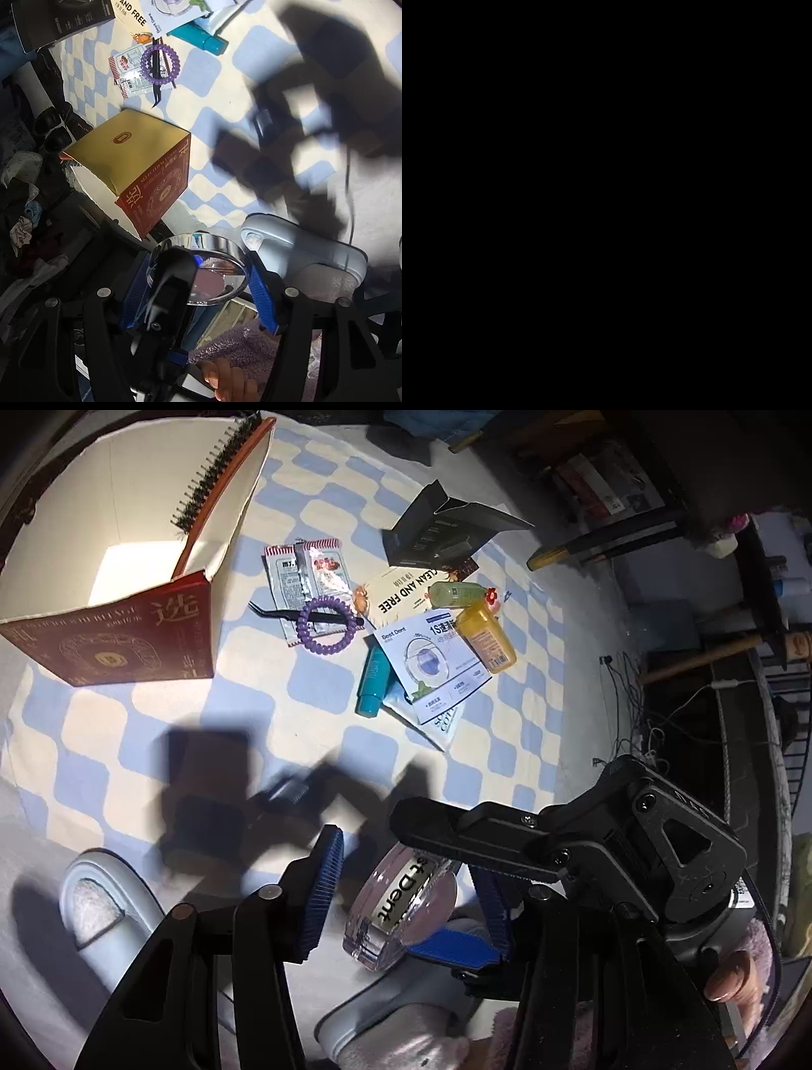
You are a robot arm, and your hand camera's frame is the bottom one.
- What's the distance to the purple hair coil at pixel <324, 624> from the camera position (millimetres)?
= 247
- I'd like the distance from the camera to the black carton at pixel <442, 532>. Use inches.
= 9.6
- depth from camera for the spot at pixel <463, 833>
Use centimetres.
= 10.6
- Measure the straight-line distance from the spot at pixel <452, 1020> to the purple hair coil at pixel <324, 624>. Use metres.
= 0.386
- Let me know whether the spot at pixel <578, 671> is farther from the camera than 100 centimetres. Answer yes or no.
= no
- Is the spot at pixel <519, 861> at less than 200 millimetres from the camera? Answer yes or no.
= yes
